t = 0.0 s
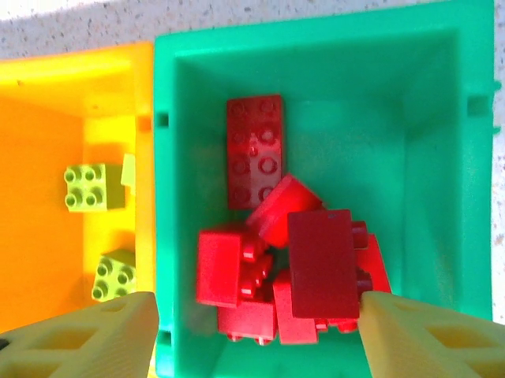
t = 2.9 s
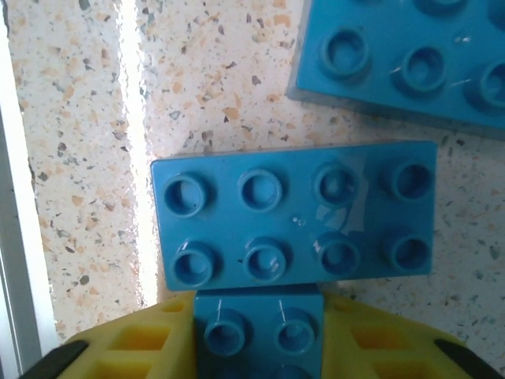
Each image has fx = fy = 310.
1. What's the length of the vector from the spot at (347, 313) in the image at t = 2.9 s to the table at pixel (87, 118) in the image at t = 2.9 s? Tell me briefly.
Close to 85 mm.
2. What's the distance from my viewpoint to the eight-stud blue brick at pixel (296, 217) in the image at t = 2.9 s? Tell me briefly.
Looks like 70 mm.
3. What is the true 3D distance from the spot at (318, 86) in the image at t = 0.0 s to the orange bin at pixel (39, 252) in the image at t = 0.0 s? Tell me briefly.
It comes to 197 mm.
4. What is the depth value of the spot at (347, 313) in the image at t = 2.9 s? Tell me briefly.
About 75 mm from the camera.
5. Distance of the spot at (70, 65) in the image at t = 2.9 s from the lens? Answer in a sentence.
The spot at (70, 65) in the image at t = 2.9 s sits about 82 mm away.
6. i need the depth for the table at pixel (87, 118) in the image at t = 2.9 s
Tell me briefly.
About 84 mm.
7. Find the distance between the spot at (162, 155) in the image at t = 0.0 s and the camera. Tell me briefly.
Estimated at 125 mm.
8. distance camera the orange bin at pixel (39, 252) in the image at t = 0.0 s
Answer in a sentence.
The camera is 195 mm from the orange bin at pixel (39, 252) in the image at t = 0.0 s.
